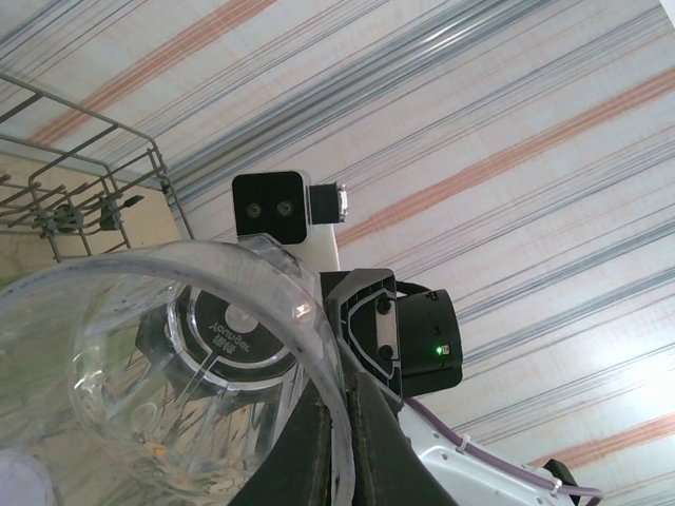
Question: How far into the scene is pixel (237, 136), counting from the camera? Round it.
Answer: Approx. 31 inches

Question: How far off is pixel (477, 364) from whoever took this picture? Round it.
Answer: Approx. 29 inches

Question: Estimate the camera's range to pixel (520, 141). Round it.
Answer: Approx. 29 inches

Question: Find the depth of pixel (427, 141). Round it.
Answer: Approx. 30 inches

Question: Give me the depth of pixel (470, 225). Round it.
Answer: Approx. 30 inches

Question: I'd like to know the distance between pixel (295, 46) and pixel (520, 141). Round it.
Answer: Approx. 17 inches

Question: I'd like the distance from the camera to pixel (295, 46). Round it.
Answer: Approx. 24 inches

